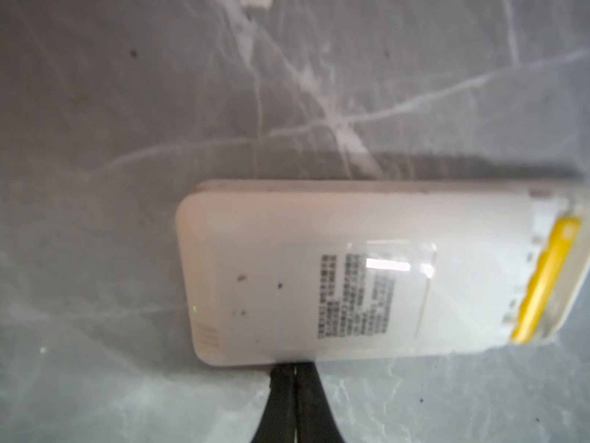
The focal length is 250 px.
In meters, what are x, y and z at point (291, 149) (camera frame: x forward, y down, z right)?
(0.071, -0.020, -0.001)

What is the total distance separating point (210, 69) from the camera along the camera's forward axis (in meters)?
0.063

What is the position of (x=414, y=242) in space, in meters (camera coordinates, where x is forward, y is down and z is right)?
(0.065, 0.005, 0.031)

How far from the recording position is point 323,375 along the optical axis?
4.06 inches

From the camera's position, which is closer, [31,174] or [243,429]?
[31,174]

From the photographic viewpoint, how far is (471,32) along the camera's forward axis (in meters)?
0.064

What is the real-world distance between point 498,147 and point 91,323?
0.145 meters

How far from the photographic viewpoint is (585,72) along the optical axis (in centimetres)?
6.9

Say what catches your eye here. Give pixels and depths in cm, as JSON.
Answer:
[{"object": "remote", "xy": [250, 268], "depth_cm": 6.4}]

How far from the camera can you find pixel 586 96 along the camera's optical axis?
2.82 inches

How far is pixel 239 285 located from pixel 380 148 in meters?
0.054

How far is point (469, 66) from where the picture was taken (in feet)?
0.220

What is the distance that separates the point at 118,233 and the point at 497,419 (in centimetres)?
18.1

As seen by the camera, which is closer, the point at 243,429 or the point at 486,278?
the point at 486,278

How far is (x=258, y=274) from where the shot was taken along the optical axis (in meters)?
0.065

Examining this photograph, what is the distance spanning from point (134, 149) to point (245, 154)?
30 millimetres

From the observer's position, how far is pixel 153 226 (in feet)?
0.252
